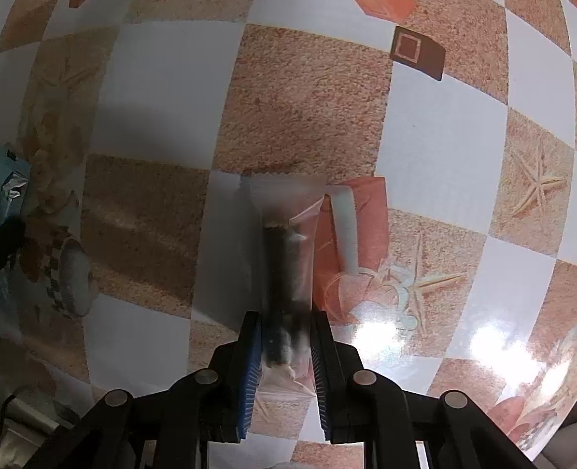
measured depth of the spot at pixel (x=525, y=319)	121mm
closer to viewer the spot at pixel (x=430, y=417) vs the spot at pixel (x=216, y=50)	the spot at pixel (x=430, y=417)
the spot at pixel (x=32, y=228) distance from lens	114mm
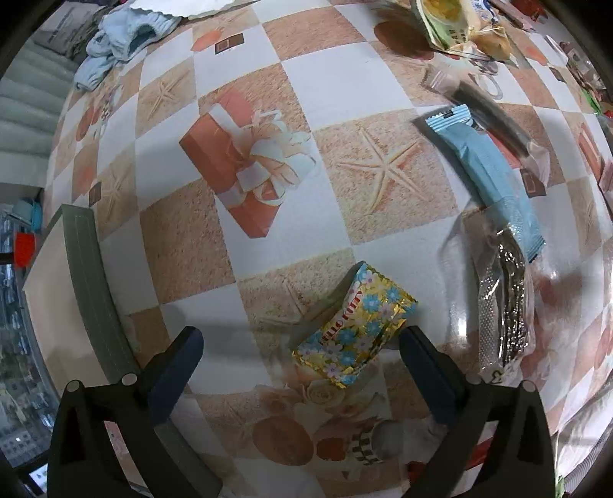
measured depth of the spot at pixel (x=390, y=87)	118mm
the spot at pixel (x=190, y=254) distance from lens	142mm
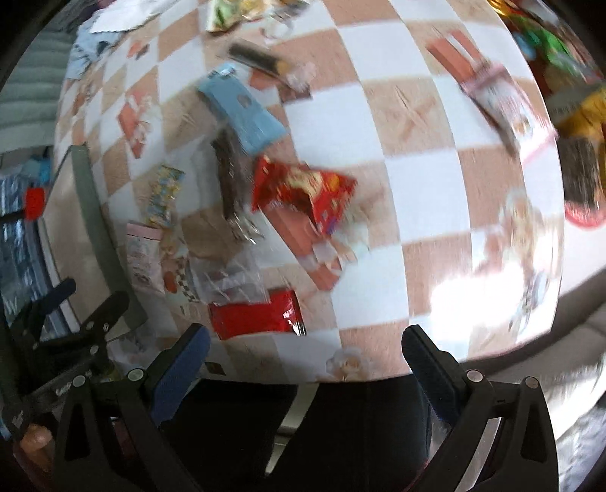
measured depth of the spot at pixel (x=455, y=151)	156mm
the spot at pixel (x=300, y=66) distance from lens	157mm
